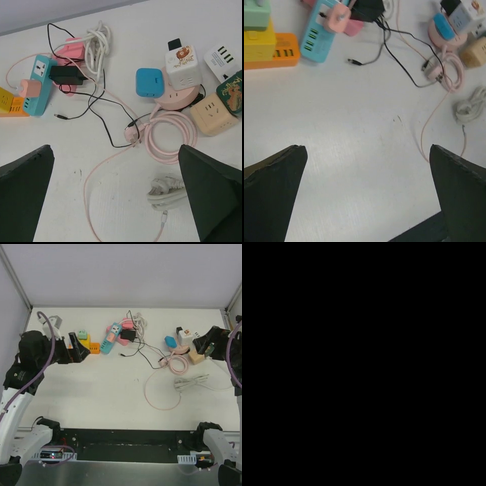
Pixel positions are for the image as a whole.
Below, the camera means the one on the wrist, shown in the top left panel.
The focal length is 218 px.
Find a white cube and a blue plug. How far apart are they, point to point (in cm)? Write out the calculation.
White cube: pixel (183, 60), depth: about 37.8 cm
Blue plug: pixel (149, 82), depth: about 44.3 cm
Difference across the image: about 5.6 cm
Depth difference = 44.3 - 37.8 = 6.5 cm
Straight-line distance = sqrt(difference across the image^2 + depth difference^2) = sqrt(5.6^2 + 6.5^2) = 8.6 cm
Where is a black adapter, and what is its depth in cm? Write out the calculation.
Pixel: (65, 76)
Edge pixels: (49, 75), (83, 75)
Span in pixels = 83 - 49 = 34 px
True span: about 8.3 cm
Depth = focal length * true span / span in pixels = 218 * 8.3 / 34 = 53.2 cm
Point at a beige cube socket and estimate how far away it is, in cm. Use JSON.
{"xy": [211, 115], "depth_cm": 37.1}
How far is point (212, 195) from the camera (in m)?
0.098
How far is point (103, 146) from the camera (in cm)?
50.2
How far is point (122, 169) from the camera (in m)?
0.468
